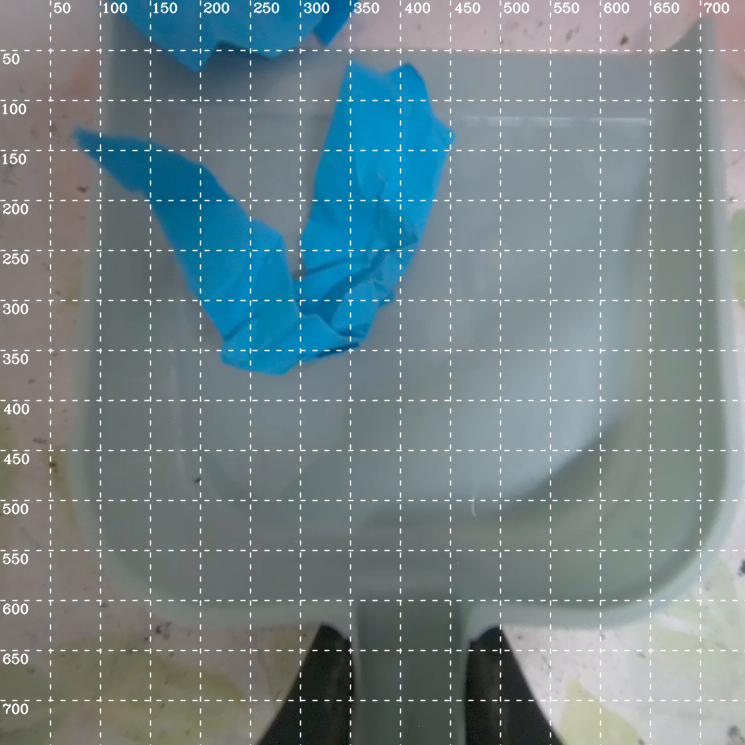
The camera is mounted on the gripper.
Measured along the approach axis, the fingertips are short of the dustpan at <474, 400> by 2.3 centimeters.
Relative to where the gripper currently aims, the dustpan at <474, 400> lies 1.6 centimeters to the right and 3.5 centimeters up.
